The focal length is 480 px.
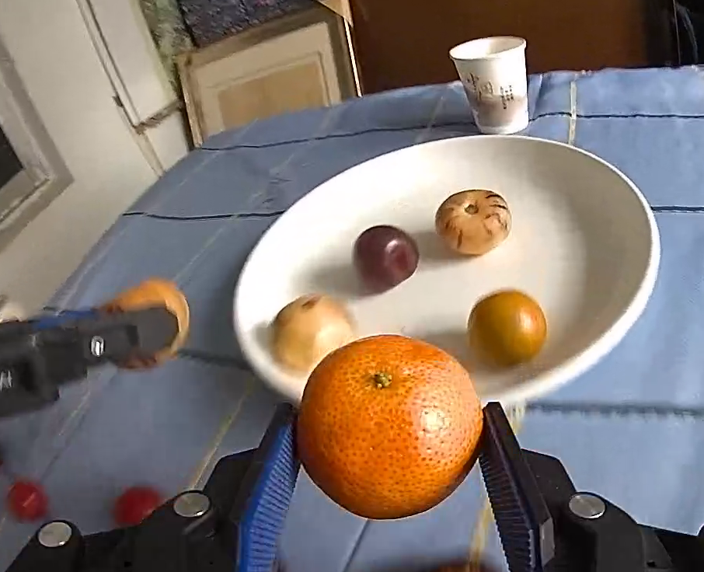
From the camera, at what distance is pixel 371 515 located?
10.7 cm

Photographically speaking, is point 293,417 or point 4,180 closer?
point 293,417

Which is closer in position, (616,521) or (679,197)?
(616,521)

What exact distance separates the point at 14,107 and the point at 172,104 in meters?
0.585

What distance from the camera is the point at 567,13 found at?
95.6cm

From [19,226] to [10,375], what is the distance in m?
1.348

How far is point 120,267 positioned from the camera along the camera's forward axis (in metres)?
0.476

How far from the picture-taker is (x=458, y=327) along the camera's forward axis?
258 millimetres

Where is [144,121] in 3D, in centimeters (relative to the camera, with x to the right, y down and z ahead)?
(-70.6, -55.1, 144.3)

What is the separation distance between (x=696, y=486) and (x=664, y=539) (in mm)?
129

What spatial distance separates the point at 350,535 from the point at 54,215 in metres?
1.393

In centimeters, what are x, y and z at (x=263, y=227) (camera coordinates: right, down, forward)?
(-8.1, -5.3, 43.1)

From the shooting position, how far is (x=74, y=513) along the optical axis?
249 mm

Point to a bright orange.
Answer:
(388, 423)

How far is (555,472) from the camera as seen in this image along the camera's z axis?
0.080 m

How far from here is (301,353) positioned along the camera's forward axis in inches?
9.49

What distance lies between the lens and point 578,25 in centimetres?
96.3

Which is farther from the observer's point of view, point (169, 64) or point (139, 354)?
point (169, 64)
